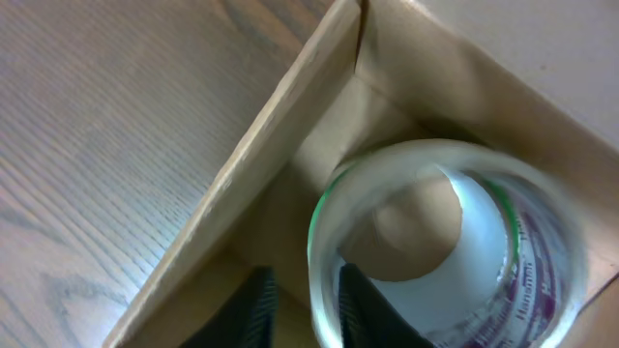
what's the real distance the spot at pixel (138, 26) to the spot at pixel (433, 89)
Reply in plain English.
About 174 millimetres, straight-line.
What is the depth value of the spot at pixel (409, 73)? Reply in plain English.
I'd estimate 118 millimetres.
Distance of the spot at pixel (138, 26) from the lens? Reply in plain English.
It's roughly 188 millimetres from the lens.
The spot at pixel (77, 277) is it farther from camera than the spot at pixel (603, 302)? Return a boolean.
true
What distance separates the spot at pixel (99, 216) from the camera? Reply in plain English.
206 millimetres.
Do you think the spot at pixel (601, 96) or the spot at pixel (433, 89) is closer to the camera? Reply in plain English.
the spot at pixel (601, 96)
